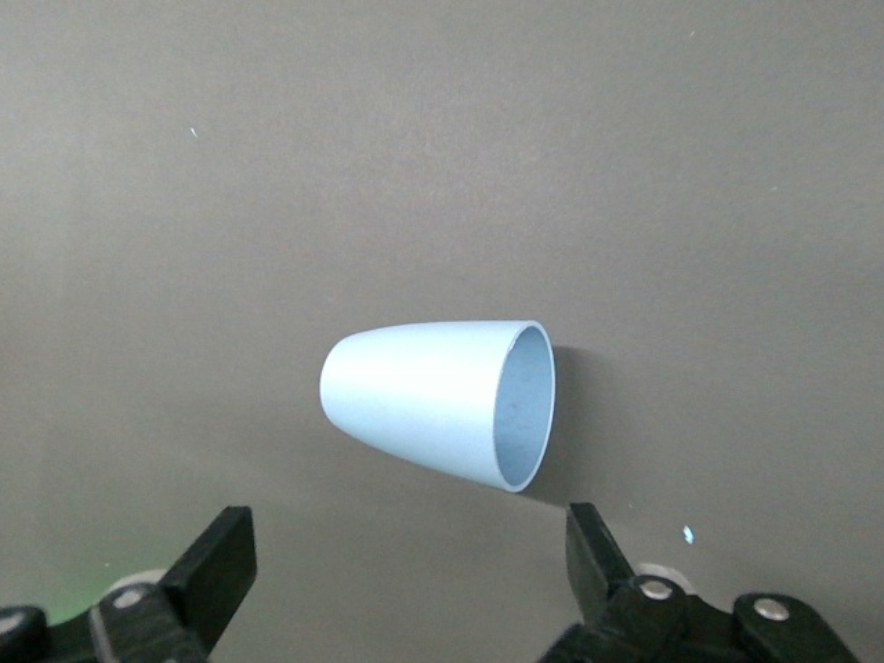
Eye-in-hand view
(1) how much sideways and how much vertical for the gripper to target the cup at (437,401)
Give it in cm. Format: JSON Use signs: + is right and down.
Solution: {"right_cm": 0.6, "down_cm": -2.9}
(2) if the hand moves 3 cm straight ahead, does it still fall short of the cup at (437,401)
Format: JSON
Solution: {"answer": true}
